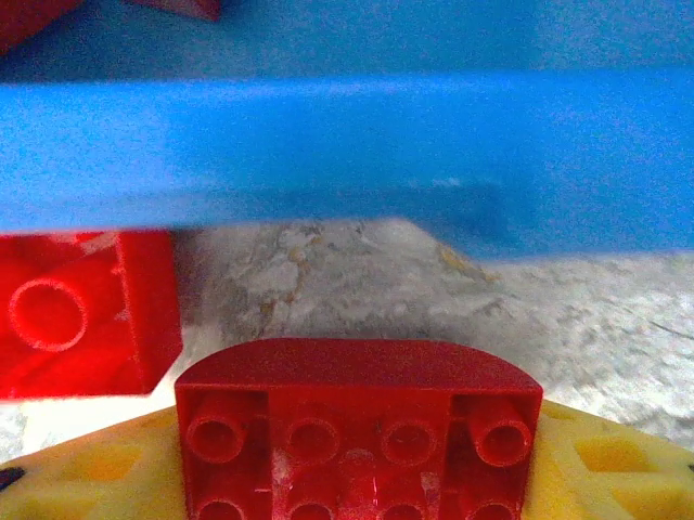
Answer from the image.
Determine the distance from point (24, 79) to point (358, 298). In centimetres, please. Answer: Approximately 7.6 cm.
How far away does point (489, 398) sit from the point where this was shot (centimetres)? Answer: Approximately 7.3 cm.
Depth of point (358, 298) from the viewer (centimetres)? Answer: Approximately 9.6 cm.
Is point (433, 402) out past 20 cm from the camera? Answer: No.
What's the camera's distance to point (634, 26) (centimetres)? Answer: Approximately 8.0 cm.
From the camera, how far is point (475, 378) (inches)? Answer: Approximately 2.9 in.
